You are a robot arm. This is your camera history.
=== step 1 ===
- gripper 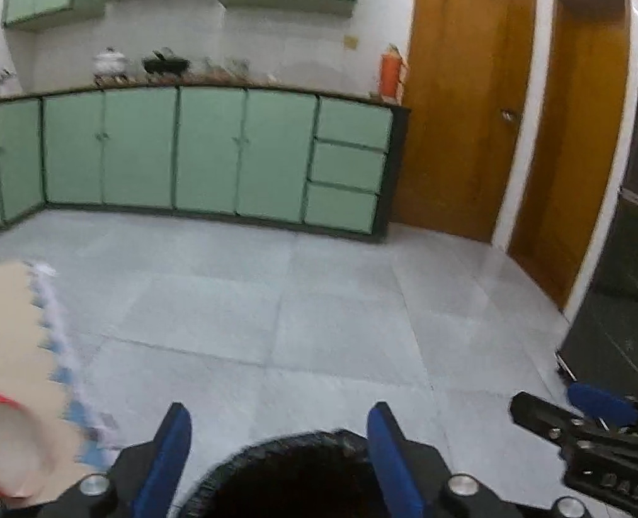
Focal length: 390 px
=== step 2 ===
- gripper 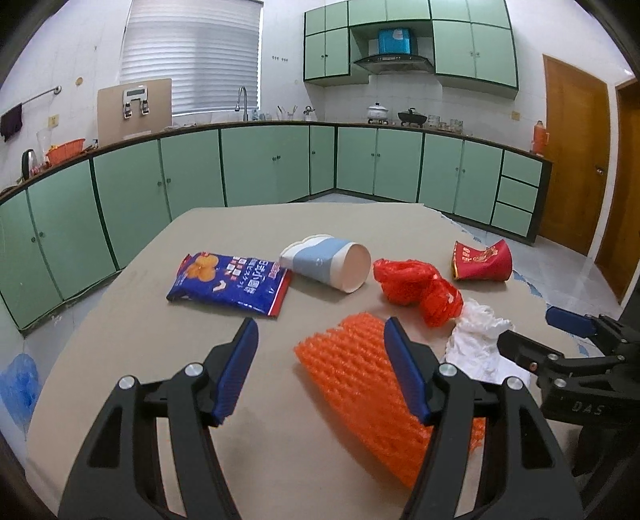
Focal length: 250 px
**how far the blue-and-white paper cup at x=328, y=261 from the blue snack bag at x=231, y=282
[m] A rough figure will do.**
0.1 m

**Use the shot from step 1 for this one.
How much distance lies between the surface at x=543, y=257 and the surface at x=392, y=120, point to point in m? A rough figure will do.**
1.3 m

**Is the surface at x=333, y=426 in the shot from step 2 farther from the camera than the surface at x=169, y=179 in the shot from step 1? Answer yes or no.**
no

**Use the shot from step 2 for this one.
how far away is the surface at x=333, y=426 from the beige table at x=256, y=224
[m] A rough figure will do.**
0.3 m

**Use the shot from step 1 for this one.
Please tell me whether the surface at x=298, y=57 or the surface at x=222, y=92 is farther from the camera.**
the surface at x=298, y=57

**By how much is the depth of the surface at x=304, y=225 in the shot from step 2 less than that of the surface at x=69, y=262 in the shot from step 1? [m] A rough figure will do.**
1.0 m

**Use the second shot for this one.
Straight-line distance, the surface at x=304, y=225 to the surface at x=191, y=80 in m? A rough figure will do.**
2.0 m

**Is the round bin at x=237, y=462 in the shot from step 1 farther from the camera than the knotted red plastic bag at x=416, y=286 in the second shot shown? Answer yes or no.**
yes

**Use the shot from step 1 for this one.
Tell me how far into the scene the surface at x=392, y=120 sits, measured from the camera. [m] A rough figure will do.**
1.9 m

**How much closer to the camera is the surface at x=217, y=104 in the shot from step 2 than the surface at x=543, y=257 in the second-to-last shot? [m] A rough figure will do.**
0.6 m

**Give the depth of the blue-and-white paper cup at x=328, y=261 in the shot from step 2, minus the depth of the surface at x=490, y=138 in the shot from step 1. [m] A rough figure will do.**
-2.2 m

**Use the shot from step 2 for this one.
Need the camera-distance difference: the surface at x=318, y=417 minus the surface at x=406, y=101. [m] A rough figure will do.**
-2.0 m

